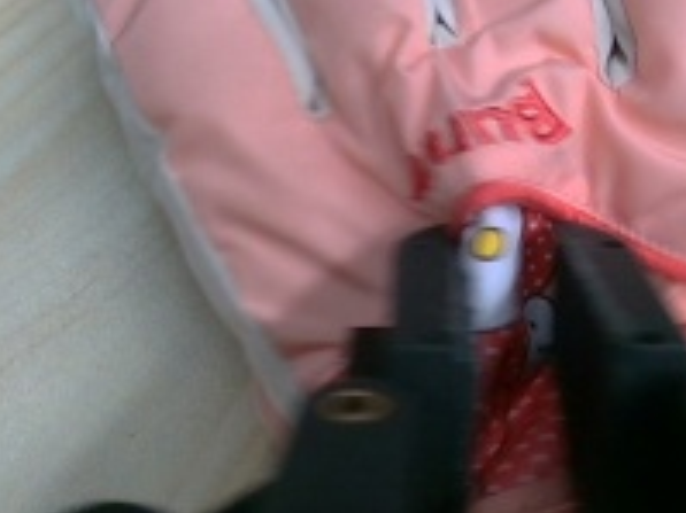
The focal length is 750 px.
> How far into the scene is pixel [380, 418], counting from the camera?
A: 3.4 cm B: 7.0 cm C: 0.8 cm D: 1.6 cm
B: 7.0 cm
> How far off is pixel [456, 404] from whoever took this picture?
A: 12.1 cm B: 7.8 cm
B: 7.8 cm
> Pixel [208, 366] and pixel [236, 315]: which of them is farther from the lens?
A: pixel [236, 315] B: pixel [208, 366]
B: pixel [208, 366]
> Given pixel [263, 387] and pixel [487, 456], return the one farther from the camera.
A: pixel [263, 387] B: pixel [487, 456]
A: pixel [263, 387]
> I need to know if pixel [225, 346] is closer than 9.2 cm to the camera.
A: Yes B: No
B: No
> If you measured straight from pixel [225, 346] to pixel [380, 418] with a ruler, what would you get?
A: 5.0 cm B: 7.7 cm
B: 7.7 cm
